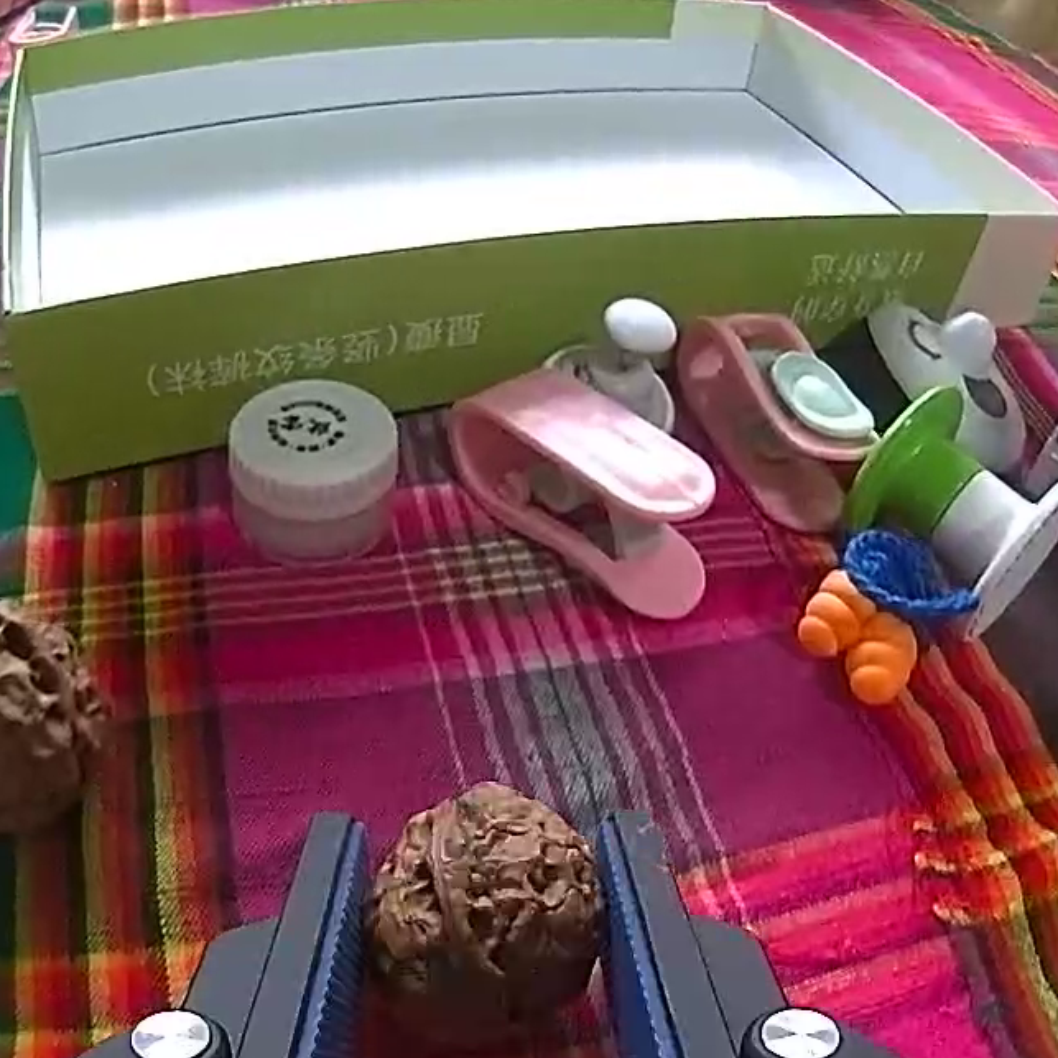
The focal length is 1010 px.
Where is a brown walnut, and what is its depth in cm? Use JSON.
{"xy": [484, 917], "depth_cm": 10.0}
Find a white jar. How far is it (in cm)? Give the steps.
Pixel: (311, 464)
Opposite edges: (227, 468), (399, 468)
Apparent size = 399 - 227 = 172 px
Actual size ≈ 2.6 cm
Depth = focal length · actual size / apparent size = 1010 · 2.6 / 172 = 15.3 cm
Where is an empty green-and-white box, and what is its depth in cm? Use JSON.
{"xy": [481, 193], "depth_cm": 24.3}
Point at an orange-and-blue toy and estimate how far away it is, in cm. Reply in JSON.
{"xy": [876, 621], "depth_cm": 14.6}
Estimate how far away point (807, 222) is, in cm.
17.8
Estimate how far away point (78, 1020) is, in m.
0.110
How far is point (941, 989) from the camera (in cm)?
12.0
